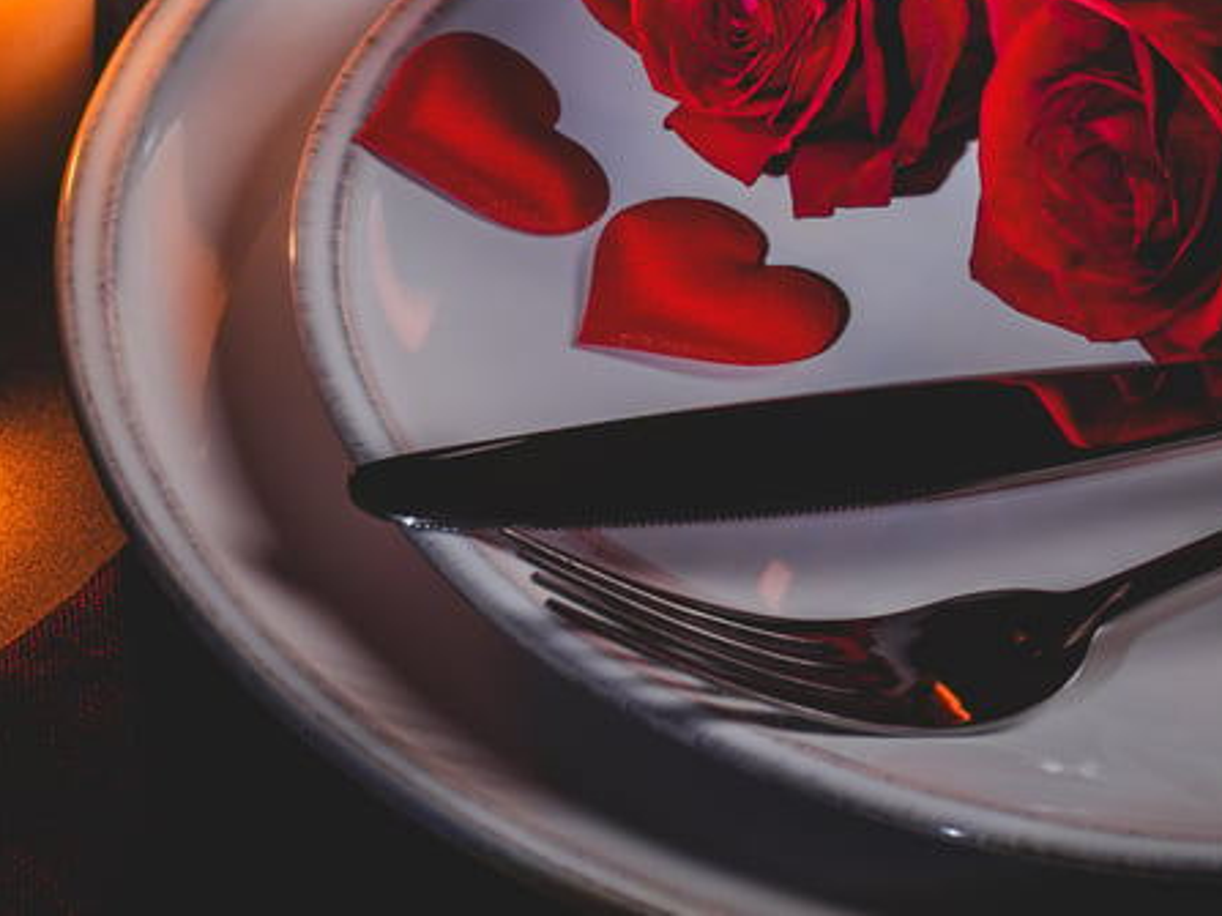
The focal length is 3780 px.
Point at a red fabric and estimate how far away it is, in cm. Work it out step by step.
Pixel: (703, 288)
Opposite edges: (594, 263), (843, 324)
Span in the image = sqrt((843 - 594)**2 + (324 - 263)**2) = 256 px
Actual span ~ 3.0 cm
Distance from the camera = focal length * actual span / span in the image = 3780 * 3.0 / 256 = 44.3 cm
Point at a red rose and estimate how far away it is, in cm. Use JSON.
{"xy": [1206, 127], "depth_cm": 41.4}
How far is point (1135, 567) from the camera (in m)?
0.426
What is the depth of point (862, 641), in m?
0.412
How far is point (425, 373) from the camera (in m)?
0.434
